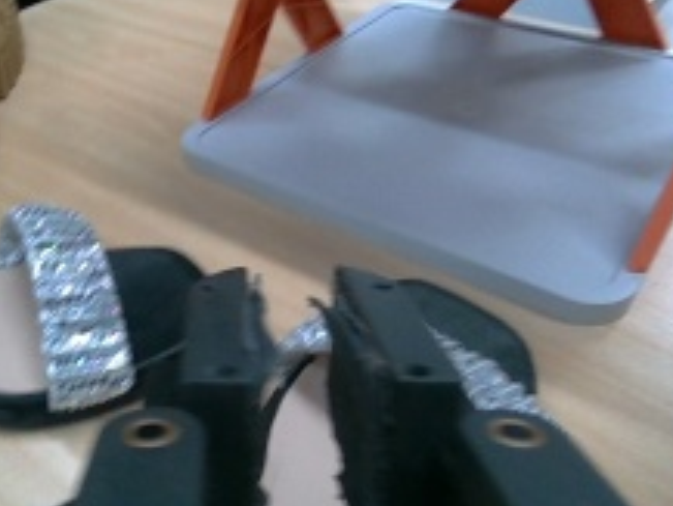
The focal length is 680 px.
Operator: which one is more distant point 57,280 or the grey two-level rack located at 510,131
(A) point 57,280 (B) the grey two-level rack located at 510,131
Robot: B
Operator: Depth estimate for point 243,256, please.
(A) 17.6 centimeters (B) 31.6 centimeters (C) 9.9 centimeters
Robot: B
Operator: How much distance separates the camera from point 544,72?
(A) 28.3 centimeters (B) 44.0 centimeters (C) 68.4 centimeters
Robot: B
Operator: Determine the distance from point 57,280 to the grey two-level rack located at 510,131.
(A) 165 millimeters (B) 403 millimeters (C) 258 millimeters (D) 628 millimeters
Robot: C
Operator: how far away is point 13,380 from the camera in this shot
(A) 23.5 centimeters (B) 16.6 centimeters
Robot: A
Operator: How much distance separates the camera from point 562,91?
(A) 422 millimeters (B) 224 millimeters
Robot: A
